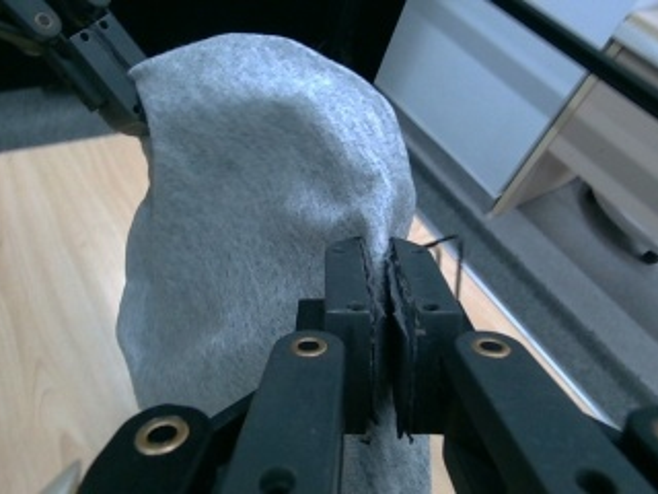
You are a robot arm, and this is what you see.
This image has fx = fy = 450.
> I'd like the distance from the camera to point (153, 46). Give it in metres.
1.32 metres.
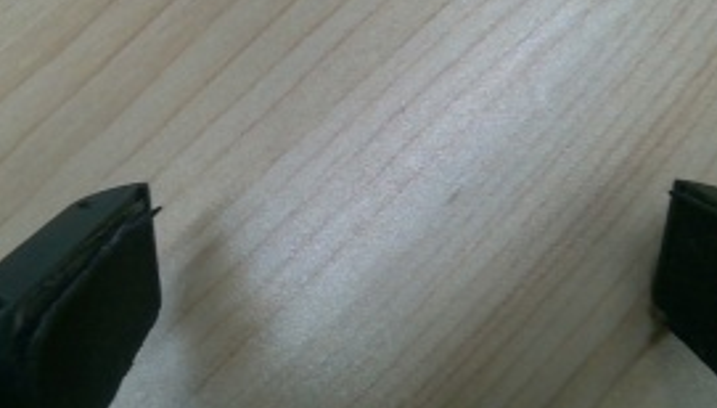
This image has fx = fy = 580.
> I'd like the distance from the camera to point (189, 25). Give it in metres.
0.12 metres.
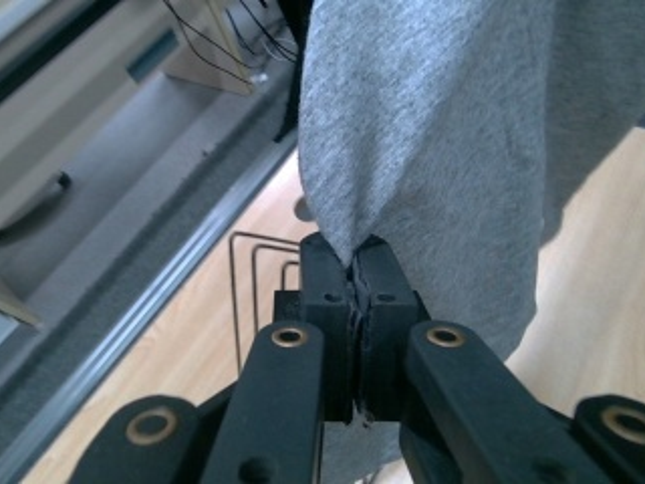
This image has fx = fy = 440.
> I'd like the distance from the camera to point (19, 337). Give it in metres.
1.33 metres.
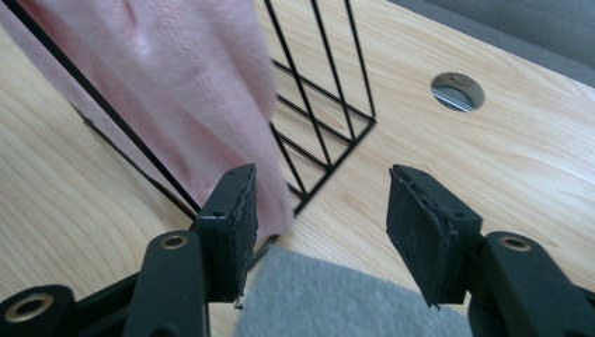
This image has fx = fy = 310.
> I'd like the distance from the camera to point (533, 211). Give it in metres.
0.23 metres.
